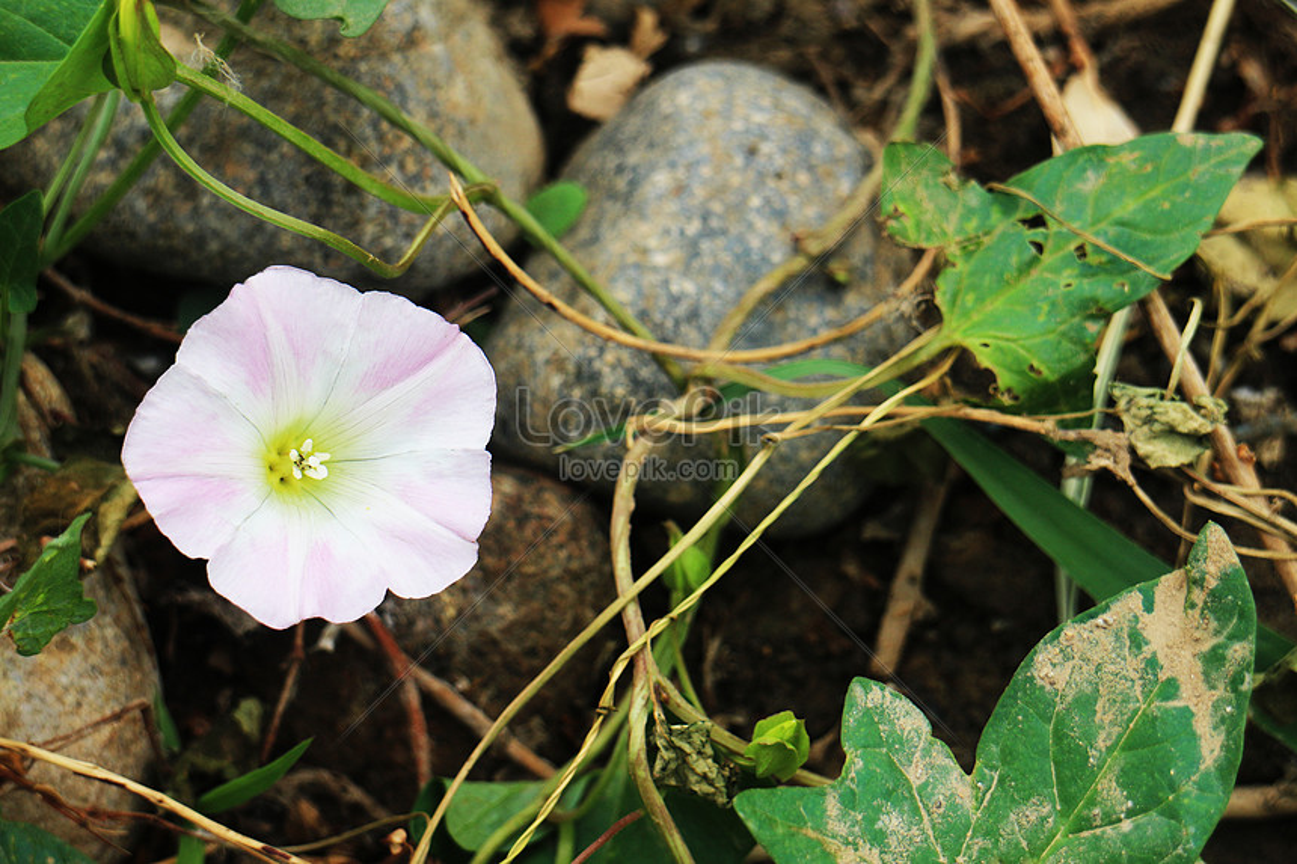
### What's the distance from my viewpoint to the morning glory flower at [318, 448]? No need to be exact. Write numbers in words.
Seven inches.

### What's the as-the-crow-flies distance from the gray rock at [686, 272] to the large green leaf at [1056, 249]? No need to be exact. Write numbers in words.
Two inches.

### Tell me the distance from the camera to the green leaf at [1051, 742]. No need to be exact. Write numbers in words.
Seven inches.

